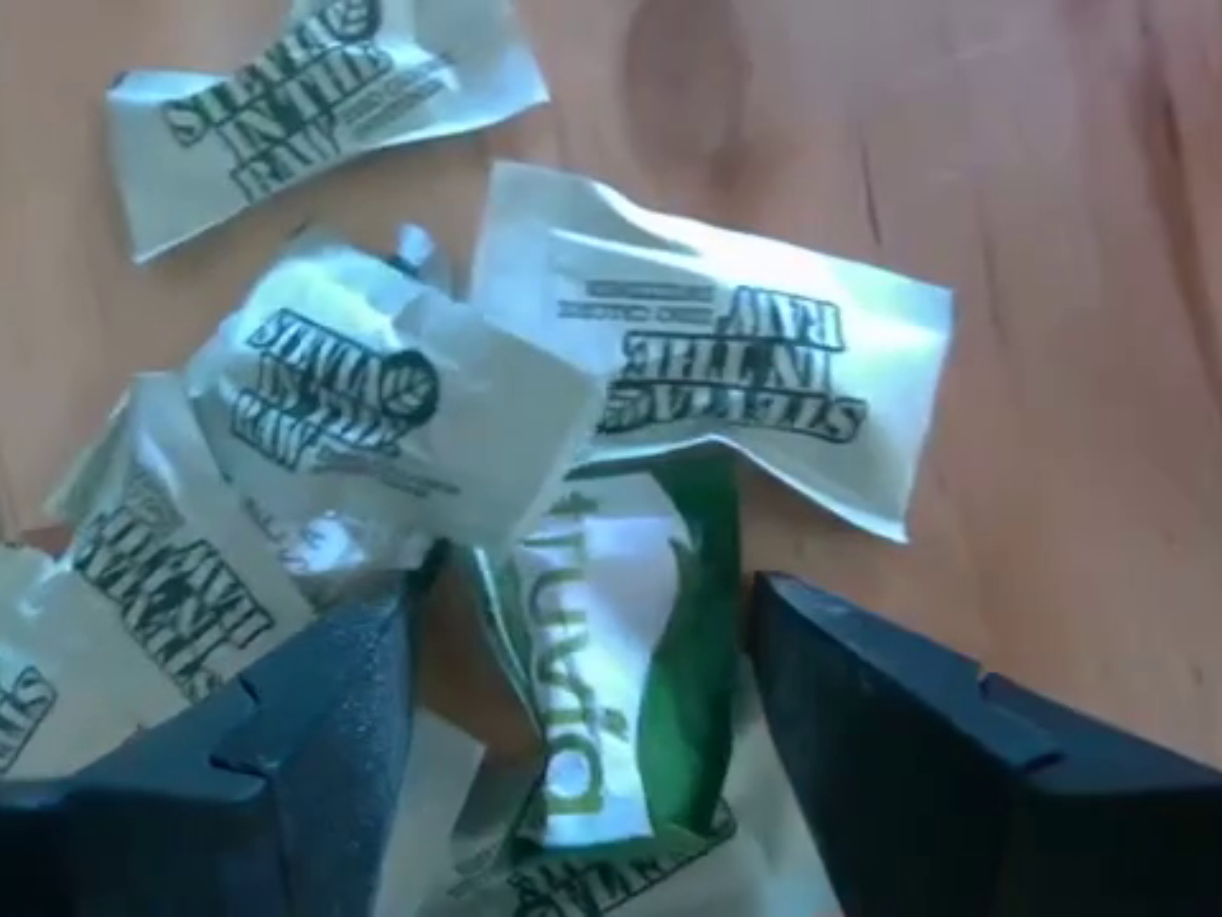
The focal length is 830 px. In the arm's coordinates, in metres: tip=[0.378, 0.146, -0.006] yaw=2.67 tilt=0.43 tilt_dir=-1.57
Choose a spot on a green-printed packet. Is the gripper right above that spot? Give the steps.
Green-printed packet: at (612, 668)
Going straight down, the gripper lands at: (596, 602)
Offset right in the picture ≈ 0.004 m
Offset up in the picture ≈ -0.007 m
Picture right, in the arm's axes = (cos(yaw), sin(yaw)) = (cos(2.67), sin(2.67)) = (-0.891, 0.454)
Picture up, in the arm's axes = (-sin(yaw), cos(yaw)) = (-0.454, -0.891)
Move = offset right × picture right + offset up × picture up = 0.004 × (-0.891, 0.454) + (-0.007) × (-0.454, -0.891) = (0.000, 0.008) m
Target = tip + move = (0.378, 0.146) + (0.000, 0.008) = (0.378, 0.154) m
Length of the move = √(0.000² + 0.008²) = 0.008 m
Lined up (within 0.02 m)? 0.008 < 0.02, so yes
